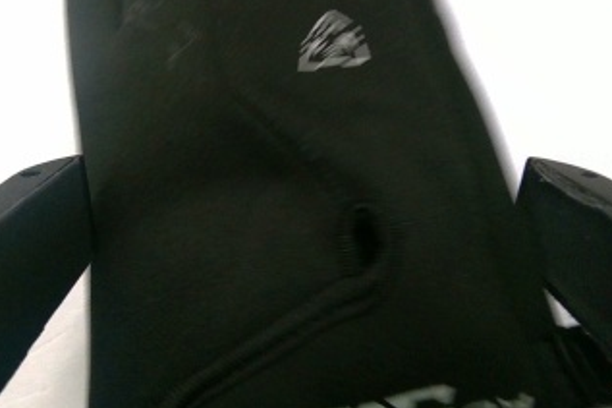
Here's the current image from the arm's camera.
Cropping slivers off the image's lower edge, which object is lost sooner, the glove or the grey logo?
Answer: The glove.
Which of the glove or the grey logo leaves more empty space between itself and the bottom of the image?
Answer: The grey logo.
